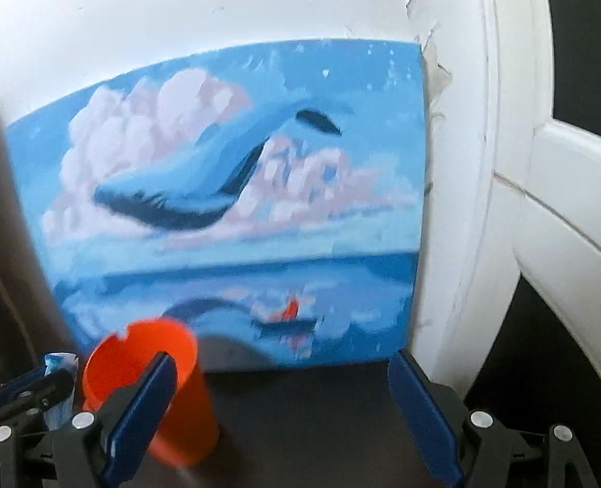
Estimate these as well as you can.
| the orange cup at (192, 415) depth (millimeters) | 258 |
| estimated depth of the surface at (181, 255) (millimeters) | 342 |
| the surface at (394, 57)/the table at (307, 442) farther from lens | table at (307, 442) |
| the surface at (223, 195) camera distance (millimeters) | 317 |
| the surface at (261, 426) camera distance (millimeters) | 341 |
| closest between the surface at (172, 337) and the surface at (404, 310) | surface at (172, 337) |
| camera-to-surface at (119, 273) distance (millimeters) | 348 |
